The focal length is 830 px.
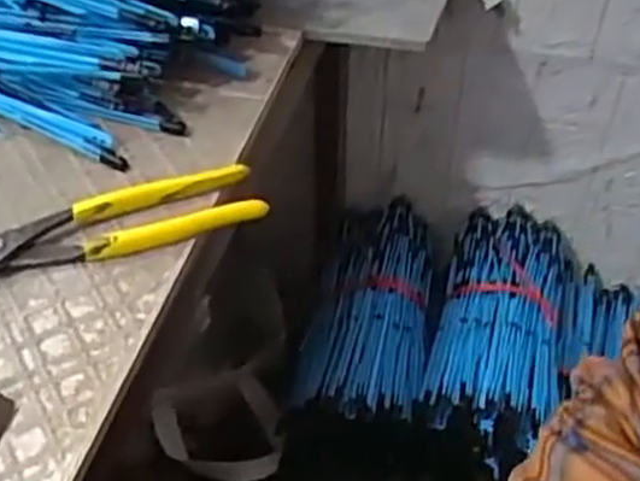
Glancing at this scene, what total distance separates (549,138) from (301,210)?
0.280 m

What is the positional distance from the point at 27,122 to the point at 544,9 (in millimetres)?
476

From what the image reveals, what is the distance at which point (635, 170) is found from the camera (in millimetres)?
852

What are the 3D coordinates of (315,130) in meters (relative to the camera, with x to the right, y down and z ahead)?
(-0.005, -0.113, 0.854)

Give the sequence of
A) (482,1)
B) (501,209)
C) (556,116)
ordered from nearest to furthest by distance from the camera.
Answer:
(482,1)
(556,116)
(501,209)

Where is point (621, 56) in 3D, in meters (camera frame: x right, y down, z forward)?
(0.274, -0.168, 0.768)

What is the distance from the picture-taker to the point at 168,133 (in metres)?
0.542

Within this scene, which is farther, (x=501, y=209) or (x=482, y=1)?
(x=501, y=209)

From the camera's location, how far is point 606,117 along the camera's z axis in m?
0.821

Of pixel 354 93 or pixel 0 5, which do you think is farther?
pixel 354 93

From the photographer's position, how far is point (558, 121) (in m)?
0.846

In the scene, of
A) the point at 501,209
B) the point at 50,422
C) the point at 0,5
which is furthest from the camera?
the point at 501,209

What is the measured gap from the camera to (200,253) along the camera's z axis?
0.490 meters

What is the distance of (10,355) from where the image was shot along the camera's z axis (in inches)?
16.33

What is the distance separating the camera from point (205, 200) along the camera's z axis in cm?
50.1

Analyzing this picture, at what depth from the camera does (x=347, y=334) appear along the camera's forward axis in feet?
2.621

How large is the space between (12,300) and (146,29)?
0.658 ft

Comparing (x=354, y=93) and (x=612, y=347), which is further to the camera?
(x=612, y=347)

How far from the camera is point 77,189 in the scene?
0.511 m

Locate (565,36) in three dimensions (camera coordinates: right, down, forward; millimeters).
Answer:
(225, -187, 772)

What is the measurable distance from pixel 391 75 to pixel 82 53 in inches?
14.10

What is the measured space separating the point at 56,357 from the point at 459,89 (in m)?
0.536

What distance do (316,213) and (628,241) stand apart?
345mm
